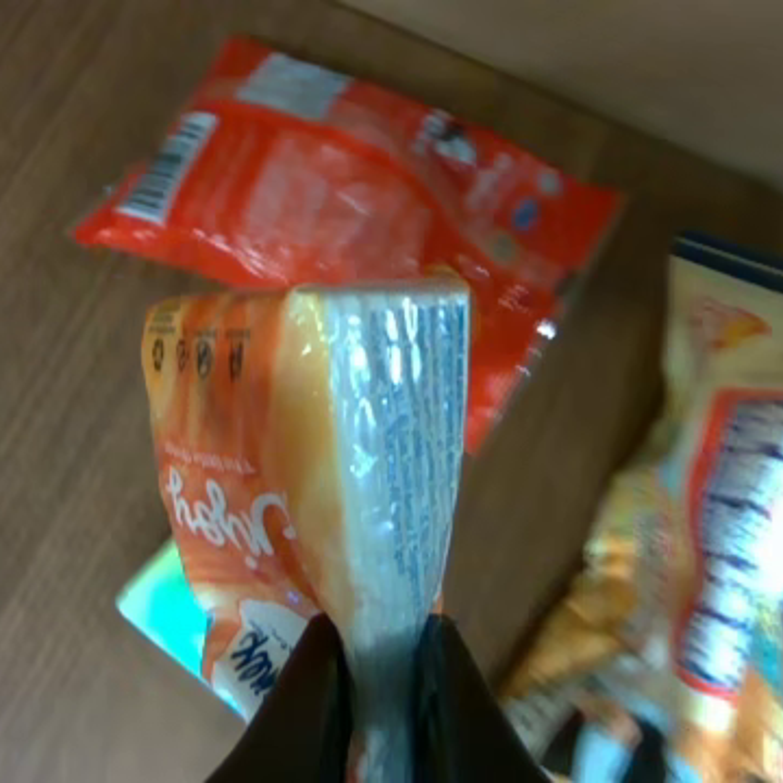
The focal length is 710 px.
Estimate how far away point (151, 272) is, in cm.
26.5
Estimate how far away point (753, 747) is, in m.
0.181
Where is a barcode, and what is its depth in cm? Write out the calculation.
Pixel: (151, 199)
Opposite edges: (140, 216), (207, 114)
Apparent size = sqrt((207 - 140)^2 + (216 - 114)^2) = 122 px
Actual size ≈ 4.2 cm
Depth = focal length * actual size / apparent size = 710 * 4.2 / 122 = 24.4 cm
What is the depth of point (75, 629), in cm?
23.7
